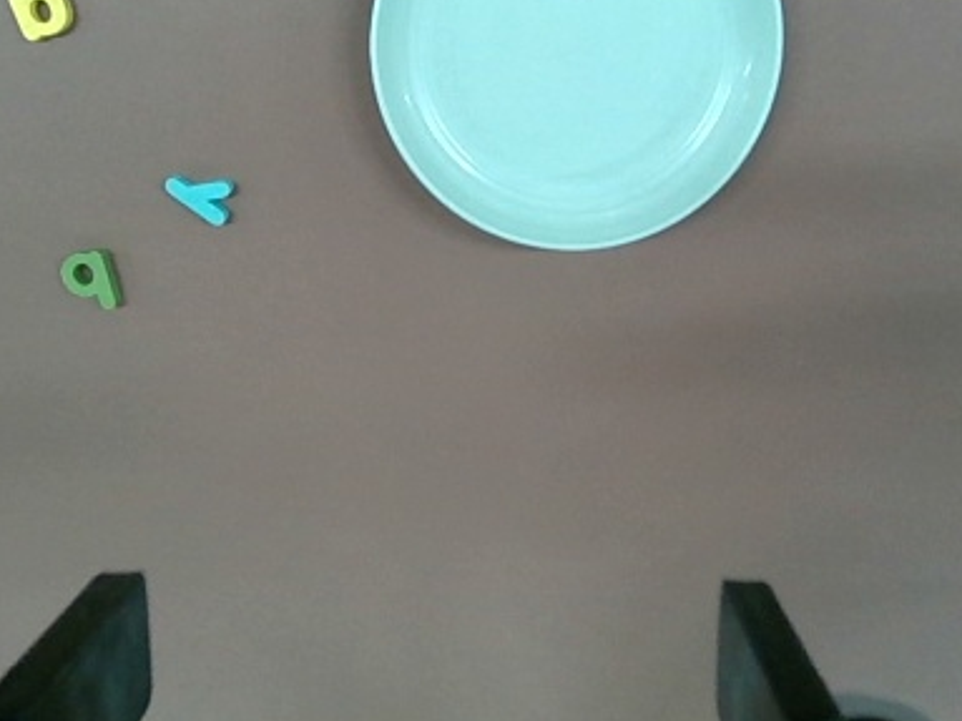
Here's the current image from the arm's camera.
[request] gripper has to go left to reach the blue plate at pixel 581,23? Reply YES or NO.
[reply] NO
[request] How much does the wrist need to advance for the fingertips to be even with the blue plate at pixel 581,23?
[reply] 13.3 inches
[request] wrist view, fingers at the blue plate at pixel 581,23, up or down?
[reply] Up
